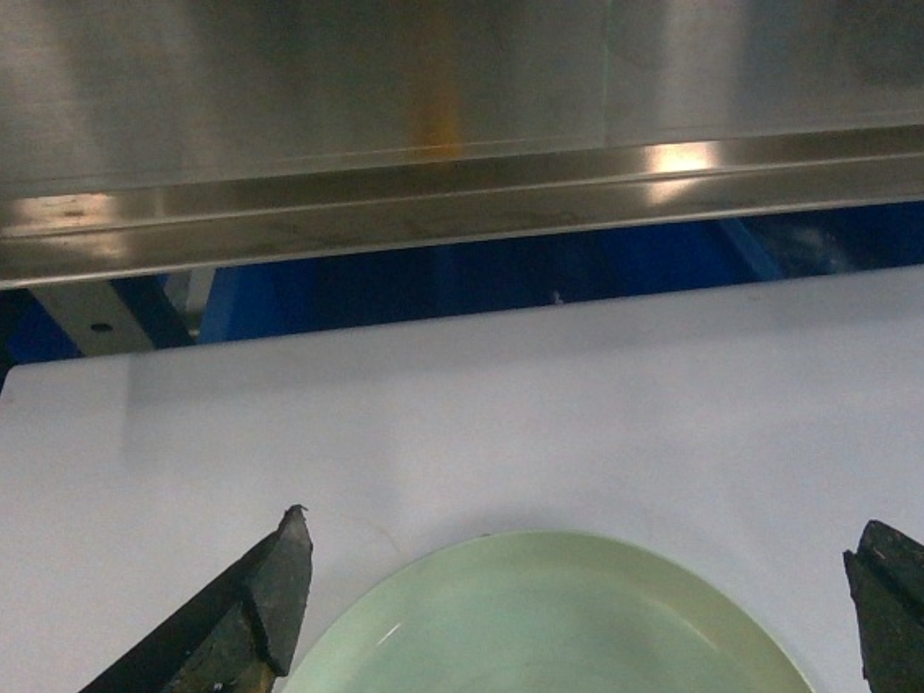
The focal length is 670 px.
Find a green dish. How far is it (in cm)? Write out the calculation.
Pixel: (508, 639)
Opposite edges: (303, 659), (787, 659)
Size in the image = 787 - 303 = 484 px
Real size ≈ 15.1 cm
Distance from the camera = focal length · real size / size in the image = 670 · 15.1 / 484 = 20.9 cm
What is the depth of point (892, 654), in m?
0.09
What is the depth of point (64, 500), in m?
0.25
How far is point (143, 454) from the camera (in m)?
0.26
